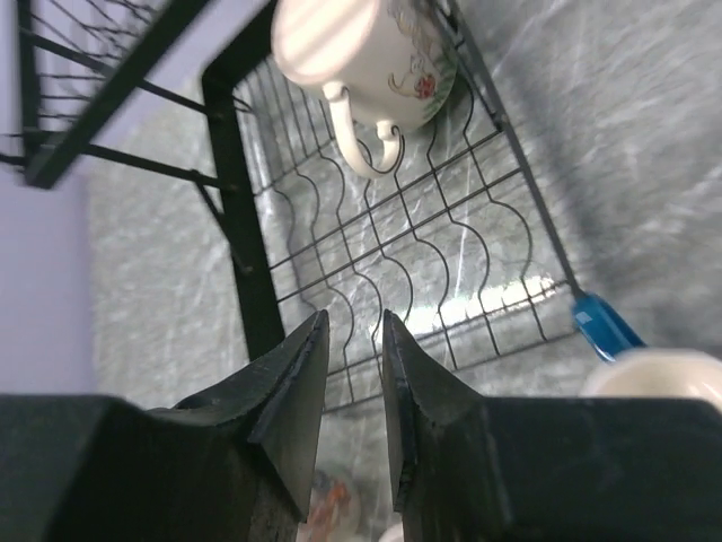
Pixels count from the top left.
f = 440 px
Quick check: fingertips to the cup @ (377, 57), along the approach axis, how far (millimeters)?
223 mm.
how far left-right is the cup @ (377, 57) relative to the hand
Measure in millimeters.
9 mm right.
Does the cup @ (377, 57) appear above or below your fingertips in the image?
Above.
